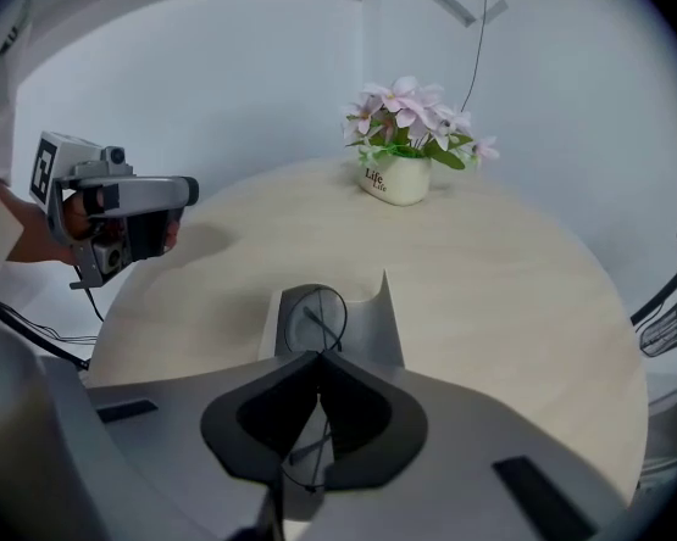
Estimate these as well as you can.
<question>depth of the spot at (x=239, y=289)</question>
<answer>roughly 0.188 meters</answer>
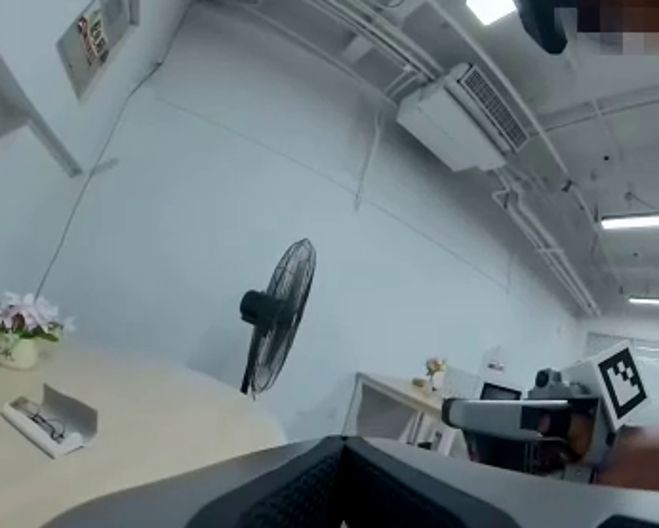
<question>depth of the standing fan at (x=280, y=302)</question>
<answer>roughly 1.355 meters</answer>
